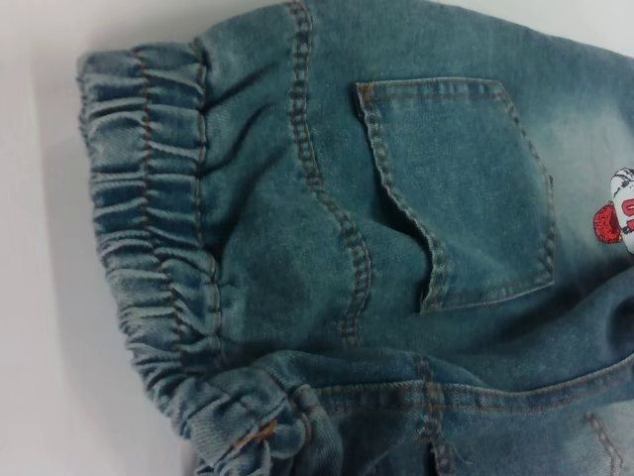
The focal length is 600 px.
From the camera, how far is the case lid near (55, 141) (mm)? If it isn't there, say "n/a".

n/a

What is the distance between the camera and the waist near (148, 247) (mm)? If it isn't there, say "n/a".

about 196 mm

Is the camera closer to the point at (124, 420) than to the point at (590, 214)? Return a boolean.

true

